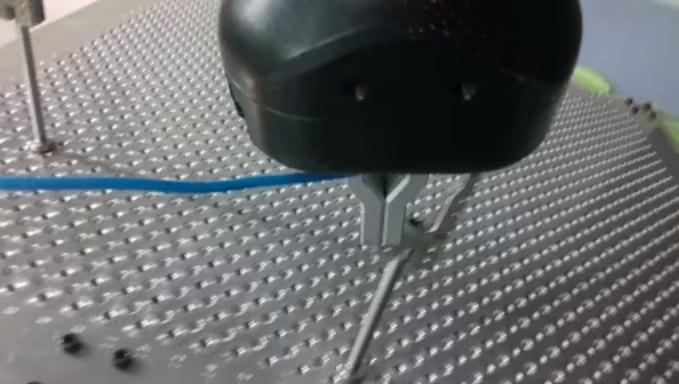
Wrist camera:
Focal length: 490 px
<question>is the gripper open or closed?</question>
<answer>it looks closed, or nearly so.</answer>
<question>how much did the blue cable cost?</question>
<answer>i can't tell its price from a photo.</answer>
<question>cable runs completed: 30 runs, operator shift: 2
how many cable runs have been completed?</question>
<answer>30 runs</answer>
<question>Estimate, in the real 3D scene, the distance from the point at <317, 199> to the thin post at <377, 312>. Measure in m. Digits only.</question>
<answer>0.177</answer>
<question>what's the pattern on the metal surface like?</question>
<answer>it's covered in a regular grid of small holes.</answer>
